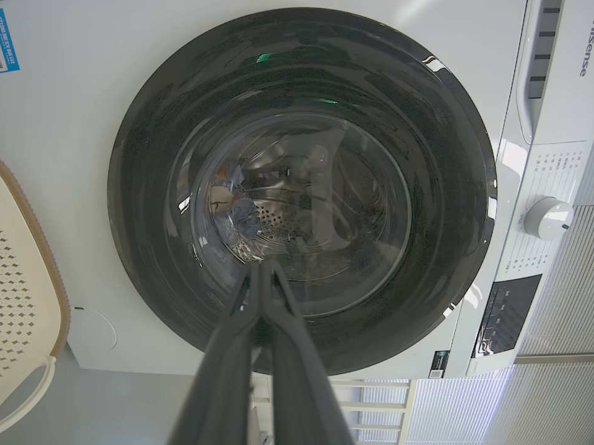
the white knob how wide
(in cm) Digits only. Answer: 4.9
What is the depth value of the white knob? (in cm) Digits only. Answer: 33.8
